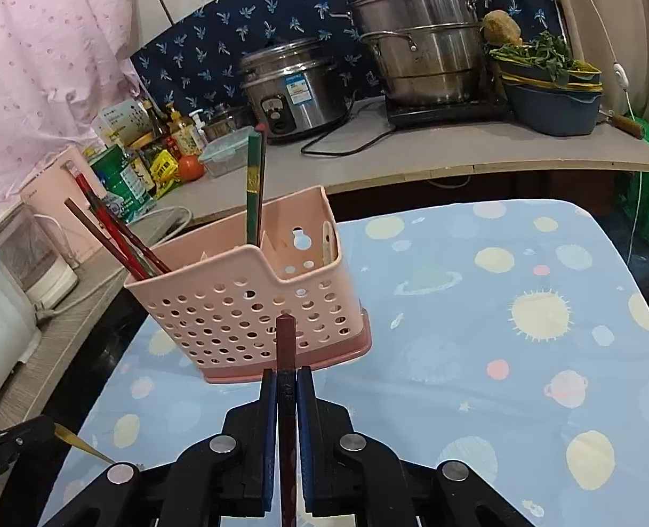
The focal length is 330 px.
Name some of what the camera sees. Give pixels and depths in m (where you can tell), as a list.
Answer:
- planet-print tablecloth (472, 366): 0.247 m
- dark red chopstick (287, 345)
- pink perforated holder (254, 308): 0.258 m

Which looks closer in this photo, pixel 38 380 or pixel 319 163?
pixel 38 380

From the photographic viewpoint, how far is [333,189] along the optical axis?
0.54 meters

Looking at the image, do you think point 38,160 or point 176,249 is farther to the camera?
point 38,160

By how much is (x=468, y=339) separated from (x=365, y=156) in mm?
421

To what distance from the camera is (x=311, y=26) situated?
825 mm

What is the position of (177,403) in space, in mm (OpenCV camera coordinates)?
(-158, 151, 310)

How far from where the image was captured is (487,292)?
304 millimetres

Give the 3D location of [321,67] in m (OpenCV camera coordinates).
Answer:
(0.005, -0.485, 0.715)

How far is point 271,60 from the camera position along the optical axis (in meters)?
0.68

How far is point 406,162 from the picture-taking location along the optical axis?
0.53m

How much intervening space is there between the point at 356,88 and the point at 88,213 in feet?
2.87

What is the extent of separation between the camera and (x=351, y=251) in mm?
429

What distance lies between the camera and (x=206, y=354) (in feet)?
0.97

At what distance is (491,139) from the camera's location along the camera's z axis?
529mm

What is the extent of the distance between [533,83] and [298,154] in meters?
0.52

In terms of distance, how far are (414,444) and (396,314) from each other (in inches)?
5.40

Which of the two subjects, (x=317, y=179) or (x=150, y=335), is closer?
(x=150, y=335)
